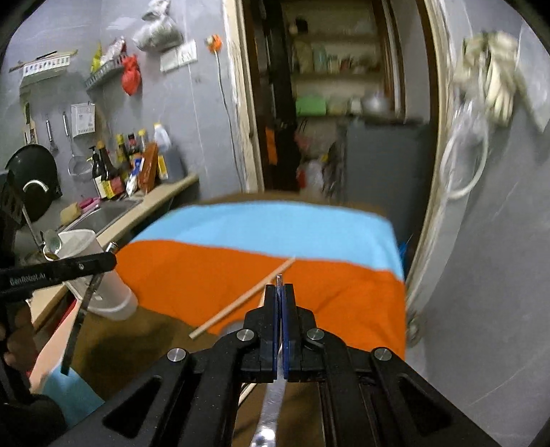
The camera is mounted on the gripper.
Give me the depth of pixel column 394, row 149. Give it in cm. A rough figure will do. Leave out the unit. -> 92
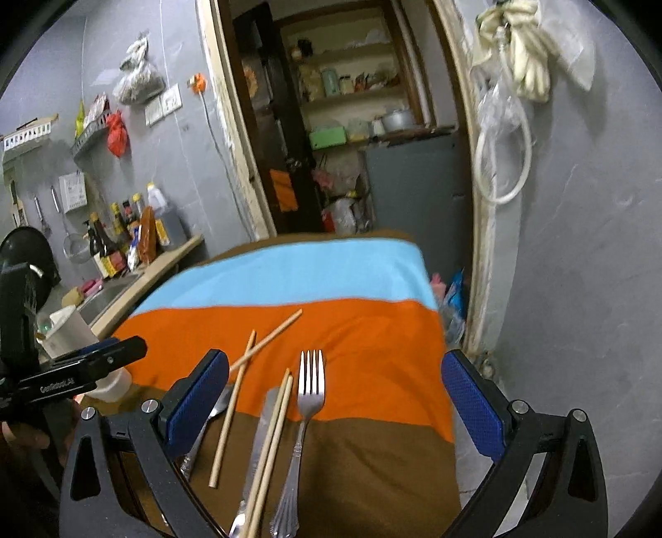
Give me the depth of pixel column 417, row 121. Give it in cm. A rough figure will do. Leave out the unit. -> 112
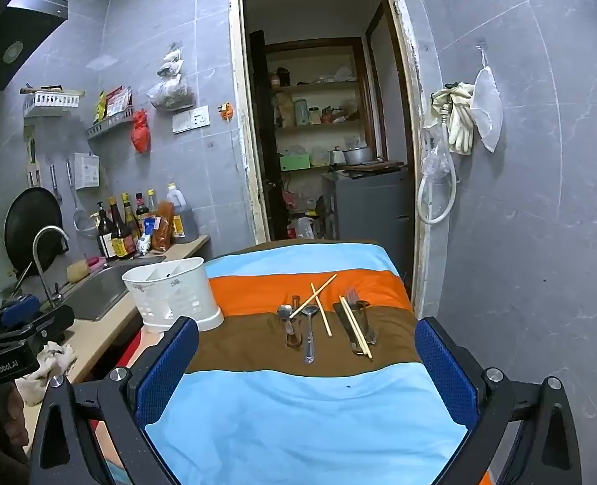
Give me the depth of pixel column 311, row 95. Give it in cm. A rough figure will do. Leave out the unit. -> 206
